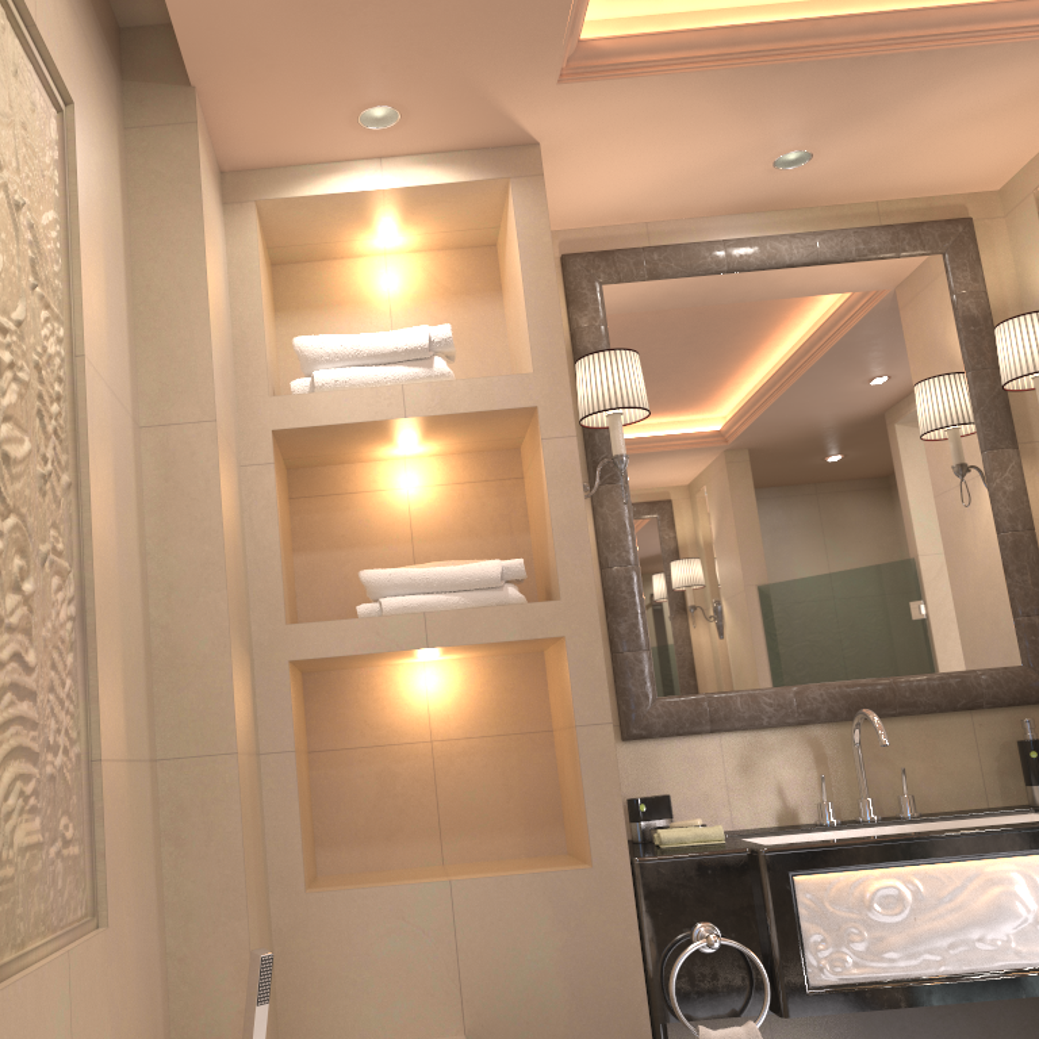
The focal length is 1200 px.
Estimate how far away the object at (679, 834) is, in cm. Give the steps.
Opposite edges: (652, 836), (713, 832)
Actual size ~ 14.4 cm
Size in the image = sqrt((713 - 652)**2 + (836 - 832)**2) = 61 px
Distance = focal length * actual size / size in the image = 1200 * 14.4 / 61 = 283.3 cm
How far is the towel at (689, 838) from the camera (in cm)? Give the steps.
Opposite edges: (652, 838), (725, 833)
Actual size ~ 16.4 cm
Size in the image = sqrt((725 - 652)**2 + (838 - 833)**2) = 73 px
Distance = focal length * actual size / size in the image = 1200 * 16.4 / 73 = 269.6 cm
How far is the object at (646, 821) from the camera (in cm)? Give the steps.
Opposite edges: (649, 796), (649, 843)
Actual size ~ 11.5 cm
Size in the image = 843 - 796 = 47 px
Distance = focal length * actual size / size in the image = 1200 * 11.5 / 47 = 293.6 cm
